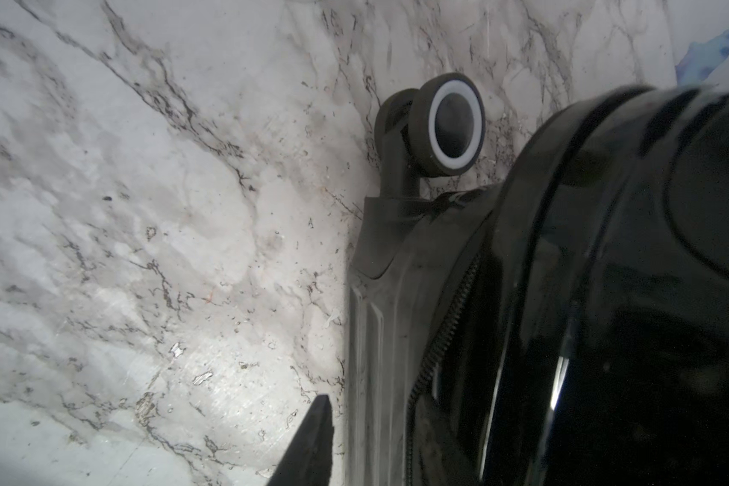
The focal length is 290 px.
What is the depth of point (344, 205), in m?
0.198
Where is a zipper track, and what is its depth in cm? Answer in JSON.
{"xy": [418, 391], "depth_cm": 8.8}
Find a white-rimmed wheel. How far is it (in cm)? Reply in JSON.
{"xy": [461, 115], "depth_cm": 16.1}
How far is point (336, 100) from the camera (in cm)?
18.4
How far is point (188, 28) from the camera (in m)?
0.148
